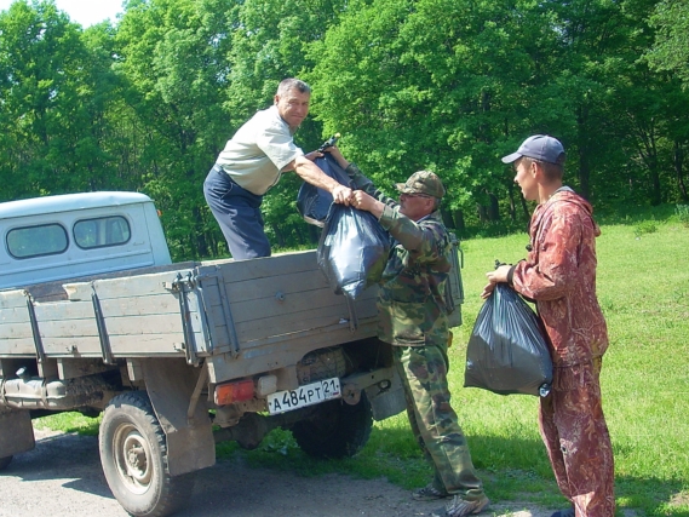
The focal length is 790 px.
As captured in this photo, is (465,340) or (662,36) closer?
(465,340)

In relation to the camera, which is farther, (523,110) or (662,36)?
(523,110)

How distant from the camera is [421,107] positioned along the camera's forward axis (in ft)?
127

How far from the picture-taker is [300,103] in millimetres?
5273

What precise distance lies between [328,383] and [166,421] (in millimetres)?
1076

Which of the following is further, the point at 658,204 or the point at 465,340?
the point at 658,204

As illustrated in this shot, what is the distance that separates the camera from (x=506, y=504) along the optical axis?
16.9ft

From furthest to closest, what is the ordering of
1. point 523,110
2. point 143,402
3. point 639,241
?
point 523,110 > point 639,241 > point 143,402

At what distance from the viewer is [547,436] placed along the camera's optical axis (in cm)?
435

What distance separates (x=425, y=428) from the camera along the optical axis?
4.90 meters

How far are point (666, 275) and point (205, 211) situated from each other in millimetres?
36832

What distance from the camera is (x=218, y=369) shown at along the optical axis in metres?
4.48

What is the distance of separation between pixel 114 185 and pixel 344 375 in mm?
41721

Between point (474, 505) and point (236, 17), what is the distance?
145 feet

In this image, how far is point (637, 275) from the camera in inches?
658

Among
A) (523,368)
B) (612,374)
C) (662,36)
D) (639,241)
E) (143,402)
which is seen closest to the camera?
(523,368)

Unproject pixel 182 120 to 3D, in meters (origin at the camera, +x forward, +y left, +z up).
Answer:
(47.92, 9.87, 8.40)

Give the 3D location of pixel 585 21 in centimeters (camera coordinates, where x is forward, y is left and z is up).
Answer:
(3977, -1183, 1167)

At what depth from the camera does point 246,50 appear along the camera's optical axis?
43339 mm

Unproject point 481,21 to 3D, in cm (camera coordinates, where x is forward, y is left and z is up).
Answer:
(3694, -628, 1092)

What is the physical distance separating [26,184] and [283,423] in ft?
130

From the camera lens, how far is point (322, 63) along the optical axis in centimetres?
3844

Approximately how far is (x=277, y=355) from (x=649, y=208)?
1300 inches
